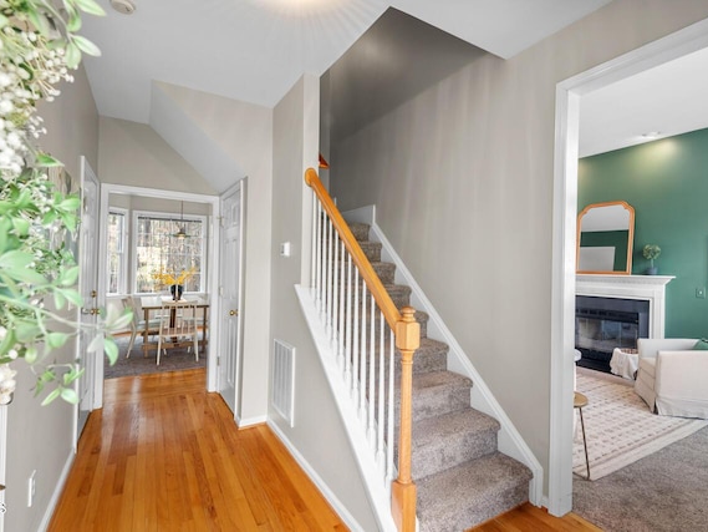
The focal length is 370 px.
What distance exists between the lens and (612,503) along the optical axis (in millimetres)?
2157

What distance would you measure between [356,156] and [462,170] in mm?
1740

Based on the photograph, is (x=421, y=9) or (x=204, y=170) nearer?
(x=421, y=9)

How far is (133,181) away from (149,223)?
4332 millimetres

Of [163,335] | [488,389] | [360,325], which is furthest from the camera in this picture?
[163,335]

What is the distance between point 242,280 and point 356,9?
2.24 meters

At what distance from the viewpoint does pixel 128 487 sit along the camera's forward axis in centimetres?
235

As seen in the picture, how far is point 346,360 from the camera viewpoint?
7.25ft

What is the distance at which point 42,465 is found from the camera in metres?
1.96

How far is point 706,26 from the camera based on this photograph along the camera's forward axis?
5.06ft

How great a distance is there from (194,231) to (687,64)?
26.1ft

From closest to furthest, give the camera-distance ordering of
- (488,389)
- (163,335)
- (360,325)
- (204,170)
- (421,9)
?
(421,9) < (488,389) < (360,325) < (204,170) < (163,335)

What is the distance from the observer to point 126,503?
2.19 meters

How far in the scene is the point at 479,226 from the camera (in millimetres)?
2595

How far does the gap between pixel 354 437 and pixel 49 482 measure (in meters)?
1.70

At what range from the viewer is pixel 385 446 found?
211 cm

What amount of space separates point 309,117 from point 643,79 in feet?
9.89

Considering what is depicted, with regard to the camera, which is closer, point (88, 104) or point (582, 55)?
point (582, 55)

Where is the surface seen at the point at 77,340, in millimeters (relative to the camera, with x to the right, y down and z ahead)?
(-2055, 555, 2816)

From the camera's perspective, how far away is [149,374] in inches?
186

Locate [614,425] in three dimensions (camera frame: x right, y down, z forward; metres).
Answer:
(2.35, 1.44, 3.28)

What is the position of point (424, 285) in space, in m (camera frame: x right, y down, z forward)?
(0.60, 0.17, 3.13)

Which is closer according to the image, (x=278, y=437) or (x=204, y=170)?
(x=278, y=437)
